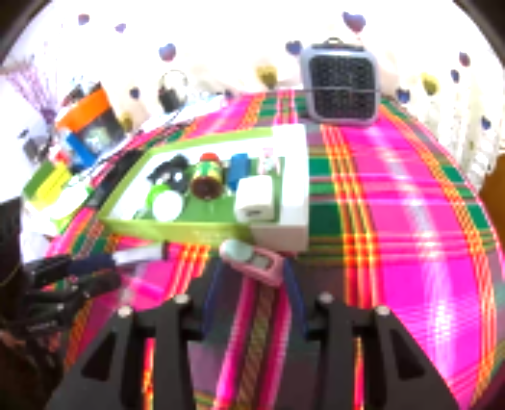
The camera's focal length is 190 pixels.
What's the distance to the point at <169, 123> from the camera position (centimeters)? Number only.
45.7
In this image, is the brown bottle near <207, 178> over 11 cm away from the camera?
Yes.
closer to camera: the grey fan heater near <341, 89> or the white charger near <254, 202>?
white charger
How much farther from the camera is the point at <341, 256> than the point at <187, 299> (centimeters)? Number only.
5.7
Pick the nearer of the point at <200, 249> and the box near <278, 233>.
box near <278, 233>
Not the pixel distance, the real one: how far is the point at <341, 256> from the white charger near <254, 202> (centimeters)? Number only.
8.3
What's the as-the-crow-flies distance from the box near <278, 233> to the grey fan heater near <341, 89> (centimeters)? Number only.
22.5
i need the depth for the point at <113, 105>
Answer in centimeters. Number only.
41.2
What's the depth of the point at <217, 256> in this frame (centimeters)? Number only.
11.2
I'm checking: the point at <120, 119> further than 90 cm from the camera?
No.
